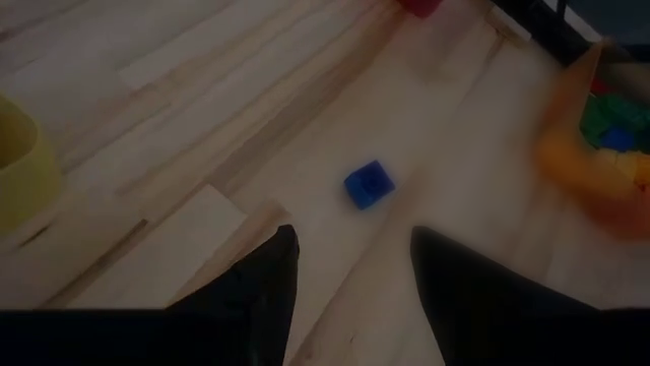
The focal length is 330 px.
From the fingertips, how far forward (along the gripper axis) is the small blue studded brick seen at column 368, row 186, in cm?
Estimated 17.5 centimetres.
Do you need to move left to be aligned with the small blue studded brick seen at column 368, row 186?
Nope.
